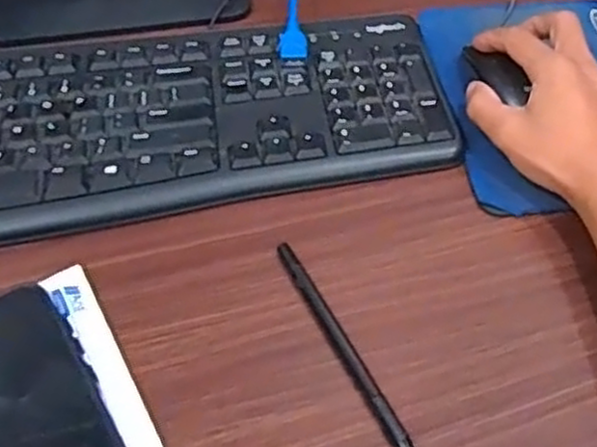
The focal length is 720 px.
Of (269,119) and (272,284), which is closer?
(272,284)

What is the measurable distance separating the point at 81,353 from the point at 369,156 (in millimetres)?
187

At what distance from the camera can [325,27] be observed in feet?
1.706

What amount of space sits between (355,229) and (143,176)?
12.7 cm

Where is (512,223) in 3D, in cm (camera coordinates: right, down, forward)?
(13.0, 0.1, 42.4)

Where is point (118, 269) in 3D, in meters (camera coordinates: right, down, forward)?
(-0.094, 0.022, 0.426)

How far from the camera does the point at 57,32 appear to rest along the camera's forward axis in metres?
0.539

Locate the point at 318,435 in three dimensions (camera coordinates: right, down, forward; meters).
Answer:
(0.012, 0.097, 0.360)

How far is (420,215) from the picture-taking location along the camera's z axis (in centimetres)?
43.1

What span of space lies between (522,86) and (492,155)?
0.050m

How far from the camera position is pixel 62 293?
16.15 inches

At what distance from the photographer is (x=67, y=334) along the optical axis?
0.389 meters

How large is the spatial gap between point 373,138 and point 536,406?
0.185m

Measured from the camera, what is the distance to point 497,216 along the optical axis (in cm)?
42.7

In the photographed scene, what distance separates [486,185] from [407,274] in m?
0.079

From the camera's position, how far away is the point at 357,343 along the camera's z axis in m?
0.387

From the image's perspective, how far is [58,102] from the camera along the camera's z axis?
1.567 ft

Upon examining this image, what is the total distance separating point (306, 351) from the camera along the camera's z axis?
1.270 ft

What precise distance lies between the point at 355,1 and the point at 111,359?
0.343 meters
